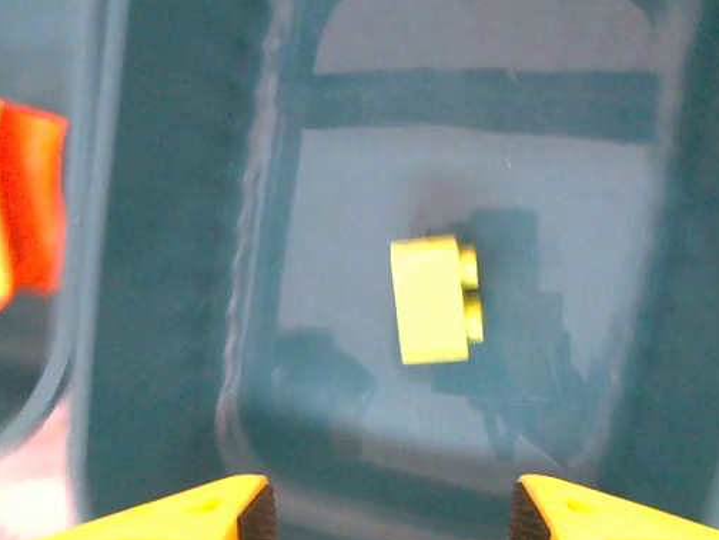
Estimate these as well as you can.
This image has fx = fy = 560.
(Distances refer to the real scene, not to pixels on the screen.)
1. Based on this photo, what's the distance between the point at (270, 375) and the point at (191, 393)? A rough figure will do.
3 cm
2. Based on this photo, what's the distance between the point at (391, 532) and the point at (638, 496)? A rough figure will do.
8 cm
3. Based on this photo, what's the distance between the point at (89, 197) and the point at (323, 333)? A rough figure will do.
9 cm
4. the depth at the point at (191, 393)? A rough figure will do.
19 cm
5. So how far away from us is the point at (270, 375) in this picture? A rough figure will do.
20 cm
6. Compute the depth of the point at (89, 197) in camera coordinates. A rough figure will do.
14 cm
